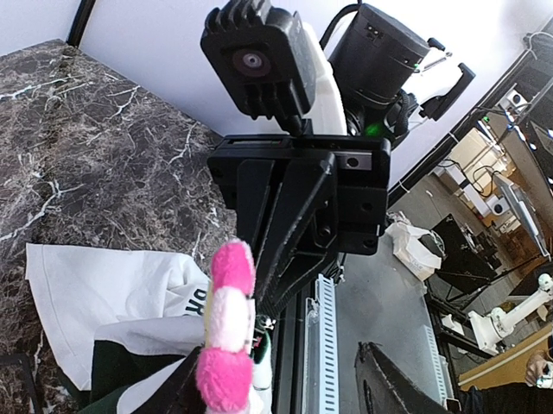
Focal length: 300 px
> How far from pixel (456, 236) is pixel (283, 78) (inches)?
153.1 in
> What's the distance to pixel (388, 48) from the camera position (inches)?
6.2 in
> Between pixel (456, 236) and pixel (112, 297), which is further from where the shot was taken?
Pixel (456, 236)
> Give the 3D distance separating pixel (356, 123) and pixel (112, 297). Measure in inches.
12.2 in
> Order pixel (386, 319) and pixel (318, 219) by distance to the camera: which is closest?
Pixel (318, 219)
